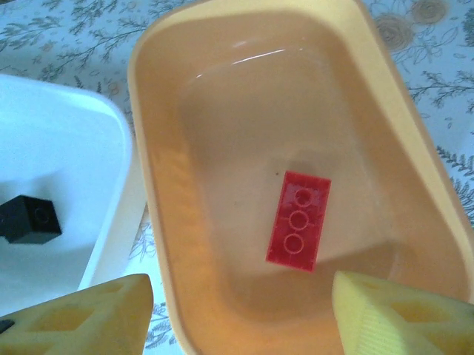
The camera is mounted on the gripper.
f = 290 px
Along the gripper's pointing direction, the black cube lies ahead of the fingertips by 110 millimetres.
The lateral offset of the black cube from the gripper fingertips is 156 millimetres to the left.
